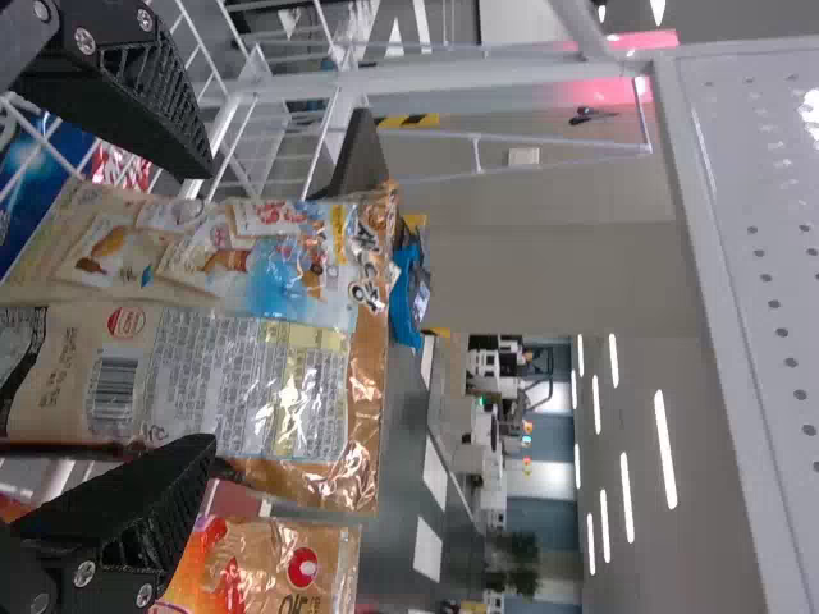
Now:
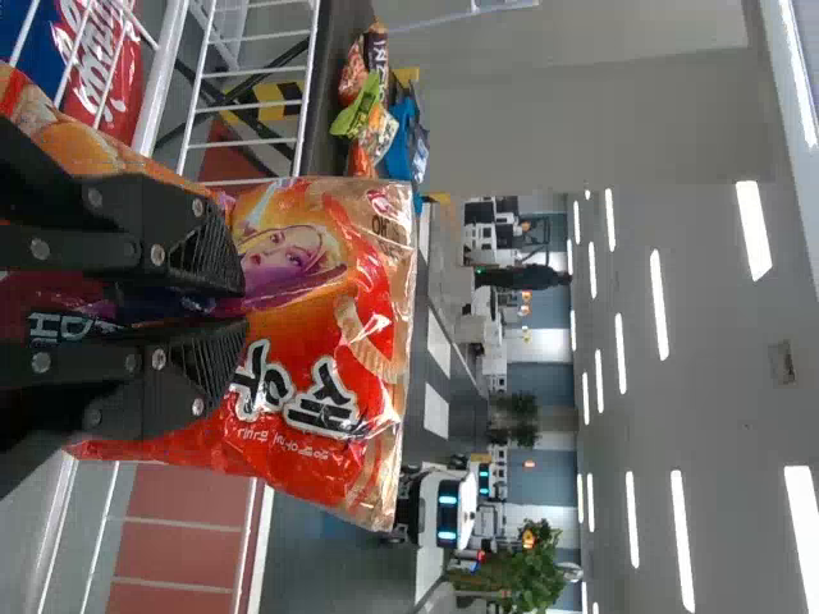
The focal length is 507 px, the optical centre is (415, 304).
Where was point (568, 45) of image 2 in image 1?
[566, 205]
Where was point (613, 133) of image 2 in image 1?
[610, 284]
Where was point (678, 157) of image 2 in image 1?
[674, 310]
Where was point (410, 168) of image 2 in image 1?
[410, 309]
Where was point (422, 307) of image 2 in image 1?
[420, 436]
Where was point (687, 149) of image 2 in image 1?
[683, 303]
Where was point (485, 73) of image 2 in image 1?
[488, 225]
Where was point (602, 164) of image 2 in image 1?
[600, 311]
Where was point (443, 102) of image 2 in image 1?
[448, 247]
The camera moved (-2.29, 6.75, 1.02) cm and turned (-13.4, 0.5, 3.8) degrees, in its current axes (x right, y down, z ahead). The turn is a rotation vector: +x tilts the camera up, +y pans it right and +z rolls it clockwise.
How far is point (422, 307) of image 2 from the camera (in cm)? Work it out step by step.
In image 1: (420, 436)
Lens distortion: small
Corrected for the turn = (420, 436) rotated by (13.4, -0.5, -3.8) degrees = (420, 314)
Parallax in y = 314 - 307 = 7 px, too small to triangulate
Estimated depth: about 575.9 cm
